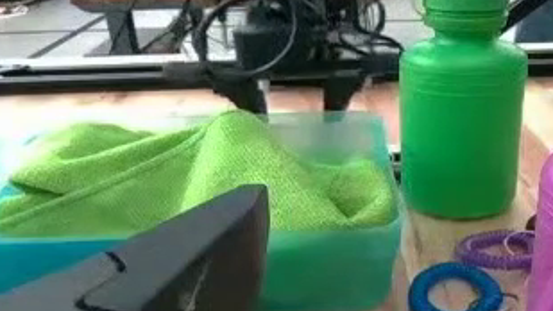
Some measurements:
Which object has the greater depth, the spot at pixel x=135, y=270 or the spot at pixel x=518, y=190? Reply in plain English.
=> When the spot at pixel x=135, y=270 and the spot at pixel x=518, y=190 are compared by camera distance, the farther is the spot at pixel x=518, y=190.
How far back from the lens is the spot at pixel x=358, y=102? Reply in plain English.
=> In camera coordinates, the spot at pixel x=358, y=102 has a depth of 657 mm.
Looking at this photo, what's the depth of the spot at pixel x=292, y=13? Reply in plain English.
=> The range from the camera to the spot at pixel x=292, y=13 is 427 mm.
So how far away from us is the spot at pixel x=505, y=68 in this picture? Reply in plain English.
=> The depth of the spot at pixel x=505, y=68 is 366 mm.
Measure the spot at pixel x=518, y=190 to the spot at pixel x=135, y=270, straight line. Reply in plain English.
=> Taking depth into account, the spot at pixel x=518, y=190 and the spot at pixel x=135, y=270 are 423 mm apart.
